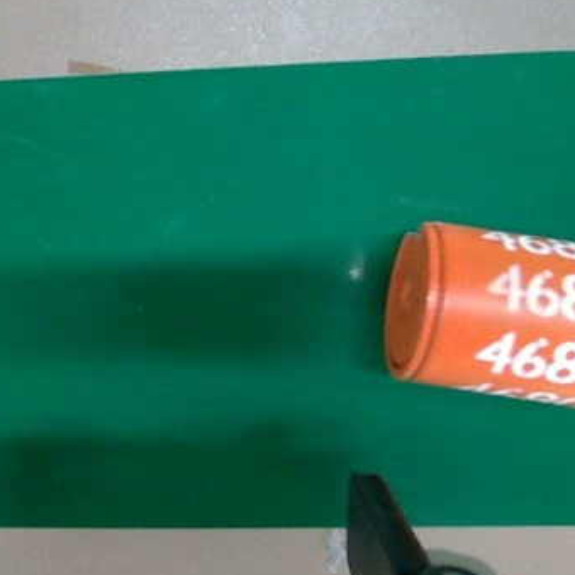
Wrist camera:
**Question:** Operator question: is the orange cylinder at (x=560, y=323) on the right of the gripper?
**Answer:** Yes.

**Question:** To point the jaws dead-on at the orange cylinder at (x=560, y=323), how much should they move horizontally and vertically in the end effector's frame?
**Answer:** Right 102mm, up 41mm.

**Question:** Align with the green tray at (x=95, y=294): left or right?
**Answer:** Left.

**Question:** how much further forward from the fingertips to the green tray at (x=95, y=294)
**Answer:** 52mm.

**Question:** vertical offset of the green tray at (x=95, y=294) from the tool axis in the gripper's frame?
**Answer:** Up 40mm.

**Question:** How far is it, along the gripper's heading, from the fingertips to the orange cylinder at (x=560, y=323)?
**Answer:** 6mm.

